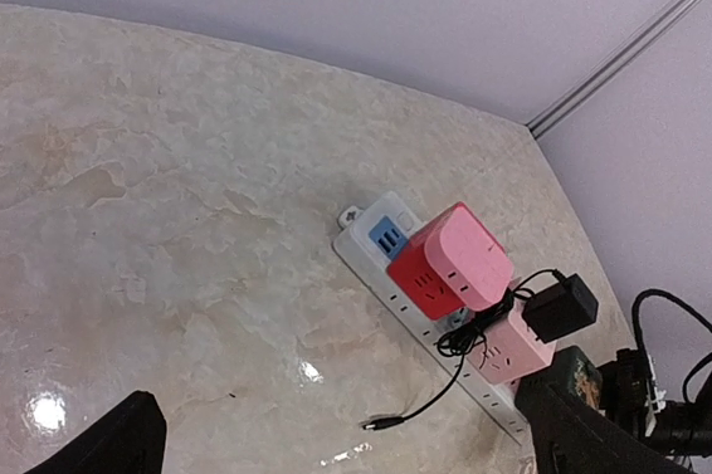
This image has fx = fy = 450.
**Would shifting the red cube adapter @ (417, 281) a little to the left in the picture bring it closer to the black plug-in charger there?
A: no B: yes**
A

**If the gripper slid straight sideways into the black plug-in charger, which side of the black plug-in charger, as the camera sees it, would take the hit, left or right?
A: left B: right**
A

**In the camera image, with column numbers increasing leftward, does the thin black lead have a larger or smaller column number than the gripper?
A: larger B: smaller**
B

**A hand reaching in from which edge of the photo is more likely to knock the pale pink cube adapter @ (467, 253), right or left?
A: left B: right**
B

